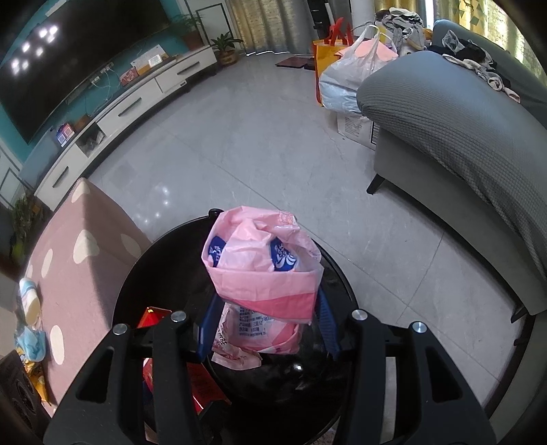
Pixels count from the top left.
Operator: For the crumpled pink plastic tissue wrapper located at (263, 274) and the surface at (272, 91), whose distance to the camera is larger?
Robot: surface at (272, 91)
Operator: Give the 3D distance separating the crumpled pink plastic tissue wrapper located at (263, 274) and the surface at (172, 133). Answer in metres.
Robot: 1.387
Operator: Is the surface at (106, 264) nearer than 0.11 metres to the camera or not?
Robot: nope
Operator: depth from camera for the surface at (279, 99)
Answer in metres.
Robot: 1.098
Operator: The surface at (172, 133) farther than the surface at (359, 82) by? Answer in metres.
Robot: 0.628
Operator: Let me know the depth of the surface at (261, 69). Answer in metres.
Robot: 1.475
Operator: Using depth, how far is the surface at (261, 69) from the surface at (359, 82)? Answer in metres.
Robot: 1.324
